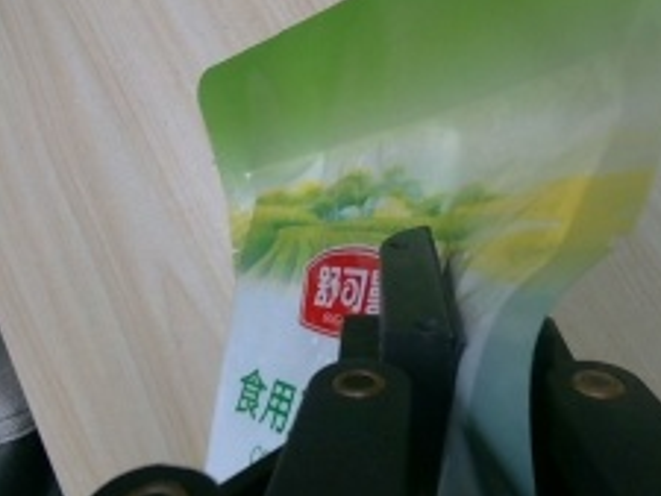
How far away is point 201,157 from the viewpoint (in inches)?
8.23

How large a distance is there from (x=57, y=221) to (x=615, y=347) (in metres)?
0.18

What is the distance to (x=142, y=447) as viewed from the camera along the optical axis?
20.3 cm

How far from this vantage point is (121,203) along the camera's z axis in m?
0.22

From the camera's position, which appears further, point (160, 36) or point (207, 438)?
point (160, 36)

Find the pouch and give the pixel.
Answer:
(468,112)

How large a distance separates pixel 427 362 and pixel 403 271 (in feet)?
0.06

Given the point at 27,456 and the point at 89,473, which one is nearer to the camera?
the point at 89,473

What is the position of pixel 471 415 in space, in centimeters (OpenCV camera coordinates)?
(1.7, 2.0, 7.5)

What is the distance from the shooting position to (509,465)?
0.07 m

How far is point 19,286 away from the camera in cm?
22.7

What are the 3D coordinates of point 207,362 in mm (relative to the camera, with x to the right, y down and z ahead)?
(-37, 35, 198)

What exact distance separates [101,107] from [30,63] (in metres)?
0.04

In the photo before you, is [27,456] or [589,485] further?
[27,456]

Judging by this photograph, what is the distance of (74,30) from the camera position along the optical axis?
23.4 centimetres

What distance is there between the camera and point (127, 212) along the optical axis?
0.22 meters

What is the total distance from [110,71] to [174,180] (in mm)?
49

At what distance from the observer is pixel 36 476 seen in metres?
0.25
